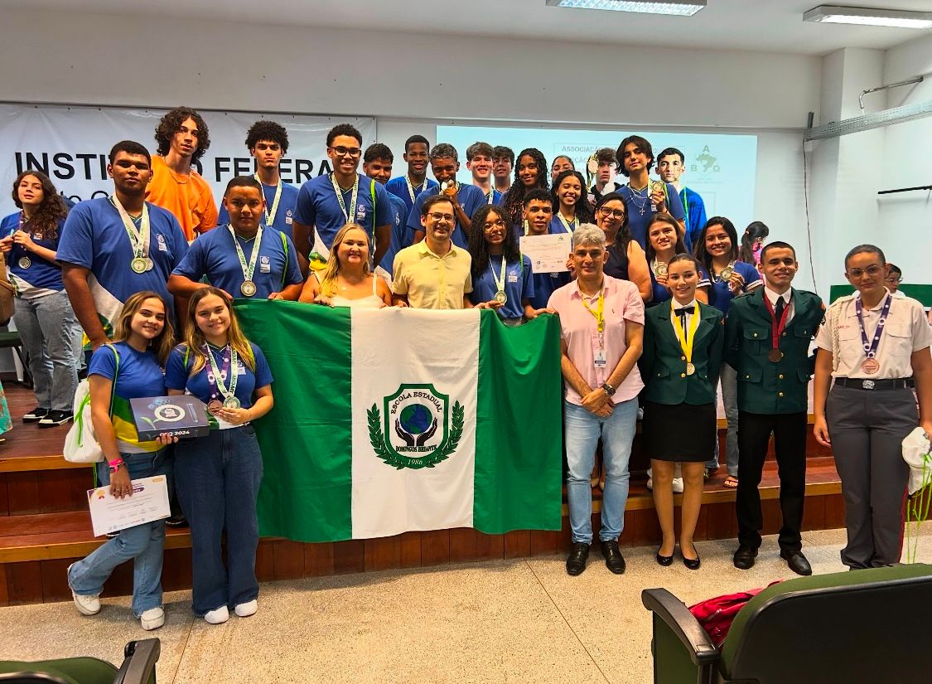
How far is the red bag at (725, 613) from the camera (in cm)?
156.5
